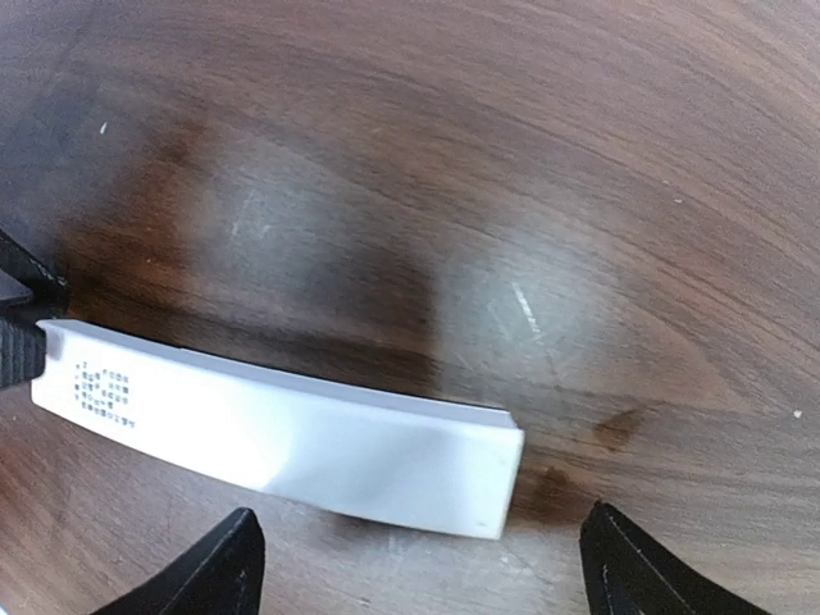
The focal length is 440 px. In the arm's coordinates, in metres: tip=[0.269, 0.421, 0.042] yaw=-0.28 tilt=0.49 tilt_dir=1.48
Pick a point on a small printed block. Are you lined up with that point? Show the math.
Small printed block: at (105, 391)
Where the gripper would land: (424, 533)
Offset right in the image ≈ -0.091 m
Offset up in the image ≈ 0.032 m
Image right, in the arm's axes = (cos(yaw), sin(yaw)) = (cos(-0.28), sin(-0.28)) = (0.961, -0.276)
Image up, in the arm's axes = (-sin(yaw), cos(yaw)) = (0.276, 0.961)
Move = offset right × image right + offset up × image up = -0.091 × (0.961, -0.276) + 0.032 × (0.276, 0.961) = (-0.079, 0.056) m
Target = tip + move = (0.269, 0.421) + (-0.079, 0.056) = (0.190, 0.477) m
Distance to move = √((-0.079)² + 0.056²) = 0.097 m
Lined up (within 0.02 m)? 0.097 ≥ 0.02, so no
